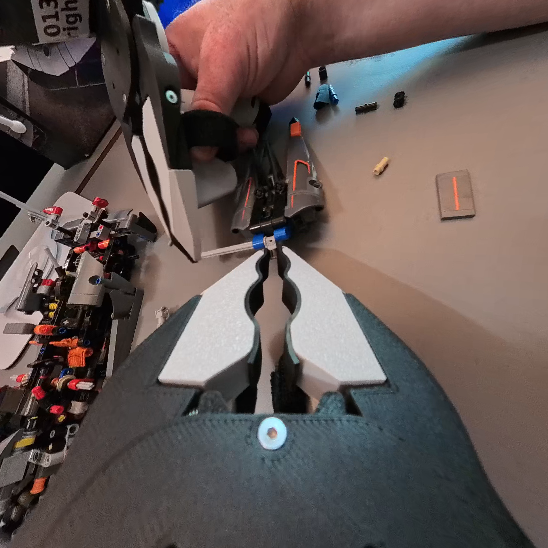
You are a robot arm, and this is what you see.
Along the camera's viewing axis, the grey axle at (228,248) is 177 millimetres out.
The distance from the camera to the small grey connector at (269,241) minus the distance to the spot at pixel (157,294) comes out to -65 millimetres.
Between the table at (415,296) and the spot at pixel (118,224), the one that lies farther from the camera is the spot at pixel (118,224).
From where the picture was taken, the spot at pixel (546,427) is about 96 millimetres away.
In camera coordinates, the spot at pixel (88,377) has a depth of 188 millimetres.
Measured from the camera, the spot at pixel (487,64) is 160 millimetres away.
